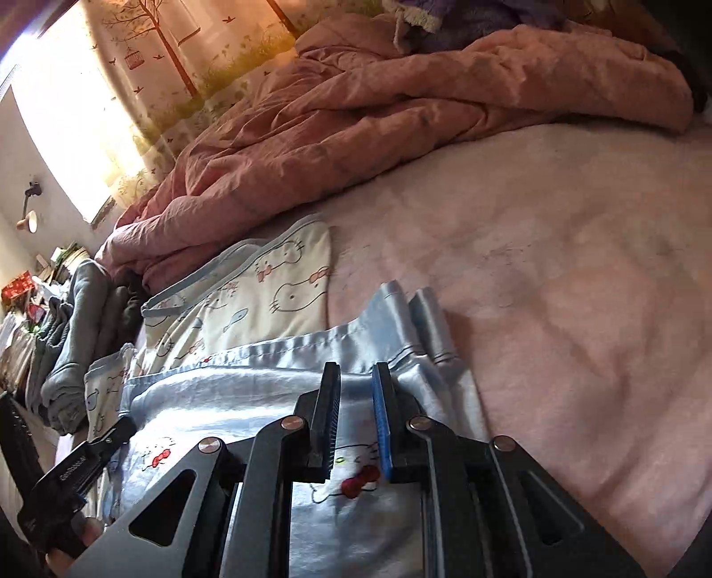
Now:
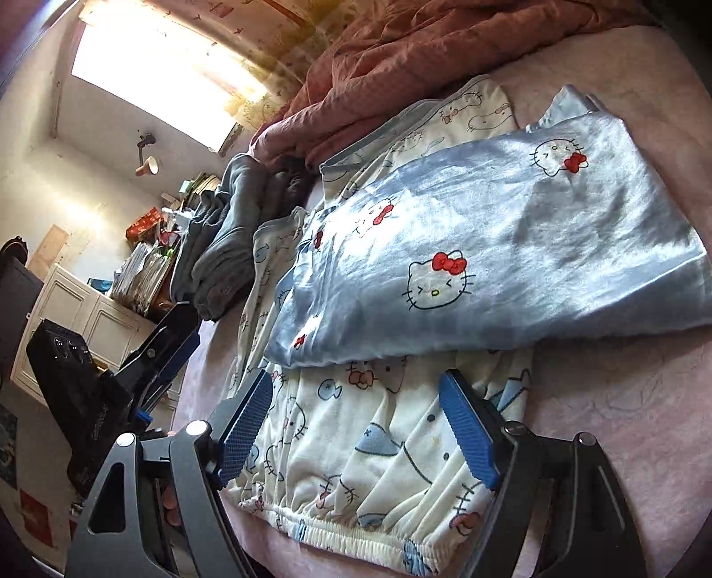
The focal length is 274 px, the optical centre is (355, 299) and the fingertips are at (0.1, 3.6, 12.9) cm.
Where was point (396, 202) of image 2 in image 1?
[171, 450]
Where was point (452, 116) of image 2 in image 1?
[265, 274]
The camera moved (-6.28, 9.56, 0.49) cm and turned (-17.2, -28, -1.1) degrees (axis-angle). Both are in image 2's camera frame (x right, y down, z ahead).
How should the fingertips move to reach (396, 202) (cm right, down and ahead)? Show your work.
Same point in image 1: (171, 450)
Lens distortion: too large to triangulate
Depth by eye ≈ 15.2 cm
Right of the camera ≈ 2.4 cm
Down from the camera ≈ -5.7 cm
Offset = (right, down, depth) − fingertips = (2.4, -5.7, 15.2) − (0.1, 3.6, 12.9) = (2.3, -9.3, 2.3) cm
Between the fingers? no
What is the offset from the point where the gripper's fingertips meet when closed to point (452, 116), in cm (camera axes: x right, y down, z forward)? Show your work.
Same point in image 1: (265, 274)
Lens distortion: too large to triangulate
Depth by eye ≈ 22.3 cm
Right of the camera ≈ 10.0 cm
Down from the camera ≈ -19.0 cm
Offset = (right, down, depth) − fingertips = (10.0, -19.0, 22.3) − (0.1, 3.6, 12.9) = (9.9, -22.6, 9.4) cm
Between the fingers? no
